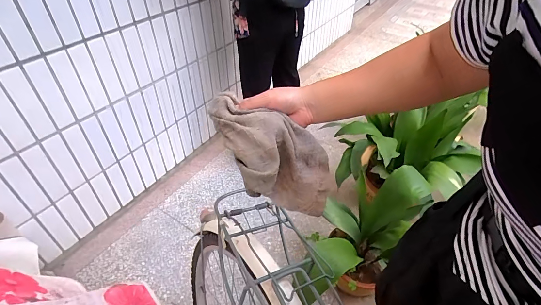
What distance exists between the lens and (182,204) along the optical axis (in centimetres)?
151.7

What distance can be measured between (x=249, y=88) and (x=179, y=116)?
40.1cm

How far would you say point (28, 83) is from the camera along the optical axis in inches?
37.37

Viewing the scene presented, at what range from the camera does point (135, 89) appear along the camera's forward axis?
128.9 cm

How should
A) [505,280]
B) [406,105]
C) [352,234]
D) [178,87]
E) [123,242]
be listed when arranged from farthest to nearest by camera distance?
1. [178,87]
2. [123,242]
3. [352,234]
4. [406,105]
5. [505,280]

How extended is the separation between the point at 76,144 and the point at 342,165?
1.02m

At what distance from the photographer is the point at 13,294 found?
77.1 cm

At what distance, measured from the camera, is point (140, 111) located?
136.3 centimetres

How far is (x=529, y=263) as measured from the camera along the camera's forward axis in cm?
26.9

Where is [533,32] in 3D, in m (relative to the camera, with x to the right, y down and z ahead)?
(0.159, -0.072, 0.183)

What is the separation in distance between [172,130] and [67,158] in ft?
1.72

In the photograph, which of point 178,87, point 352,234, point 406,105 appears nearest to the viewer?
point 406,105

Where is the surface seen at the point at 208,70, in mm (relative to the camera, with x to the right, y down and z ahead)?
(-335, -442, 1638)

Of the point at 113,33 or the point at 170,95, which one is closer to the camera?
the point at 113,33

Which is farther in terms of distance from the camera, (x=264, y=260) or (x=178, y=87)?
(x=178, y=87)

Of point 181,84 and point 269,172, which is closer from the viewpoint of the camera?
point 269,172

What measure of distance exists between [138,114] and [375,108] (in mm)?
1199

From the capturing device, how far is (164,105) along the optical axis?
4.774 feet

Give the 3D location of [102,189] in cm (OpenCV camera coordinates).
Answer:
(-73.8, 16.0, 132.4)

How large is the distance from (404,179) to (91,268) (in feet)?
4.14

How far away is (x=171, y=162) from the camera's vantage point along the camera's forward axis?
5.454 feet

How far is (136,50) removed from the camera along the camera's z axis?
123.0 centimetres

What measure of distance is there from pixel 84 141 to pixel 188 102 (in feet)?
1.84
